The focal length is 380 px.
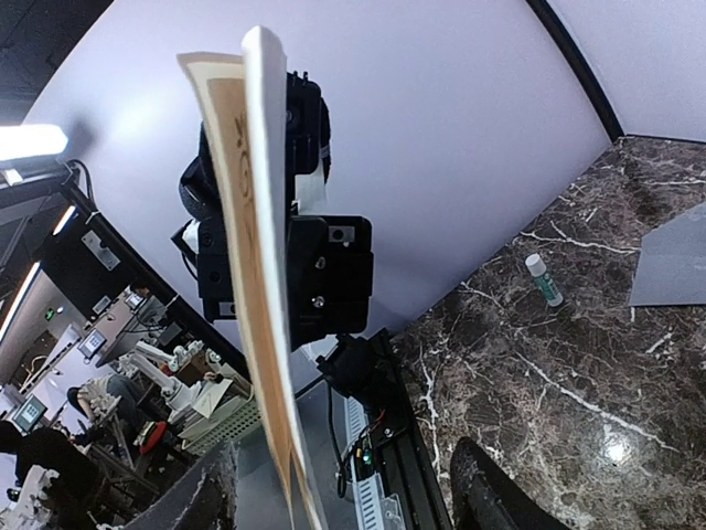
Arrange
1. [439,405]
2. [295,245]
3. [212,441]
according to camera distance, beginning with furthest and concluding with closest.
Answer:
[212,441] → [439,405] → [295,245]

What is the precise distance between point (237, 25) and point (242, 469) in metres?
0.927

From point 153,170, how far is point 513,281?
71.1 centimetres

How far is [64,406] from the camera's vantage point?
8.731 feet

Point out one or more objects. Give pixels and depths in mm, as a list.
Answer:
- envelope (671, 265): 371 mm
- glue stick (544, 277): 481 mm

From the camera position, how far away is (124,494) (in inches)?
83.36

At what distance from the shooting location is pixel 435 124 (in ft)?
2.248

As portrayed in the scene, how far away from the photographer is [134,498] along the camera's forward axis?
2.203 metres

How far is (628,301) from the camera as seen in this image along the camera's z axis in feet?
1.307

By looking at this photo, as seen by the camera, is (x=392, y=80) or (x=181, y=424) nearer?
(x=392, y=80)

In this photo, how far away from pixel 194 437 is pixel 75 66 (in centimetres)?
90.6

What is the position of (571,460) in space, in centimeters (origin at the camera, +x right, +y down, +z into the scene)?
(24.2, 20.6, 31.2)

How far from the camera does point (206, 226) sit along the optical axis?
204 mm

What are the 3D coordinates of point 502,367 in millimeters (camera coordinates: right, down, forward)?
(228, 144, 495)

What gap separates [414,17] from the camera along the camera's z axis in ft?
2.024

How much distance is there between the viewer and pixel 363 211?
2.384ft

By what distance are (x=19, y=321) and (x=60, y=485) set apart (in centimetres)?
407.9

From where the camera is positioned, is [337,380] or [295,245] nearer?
[295,245]
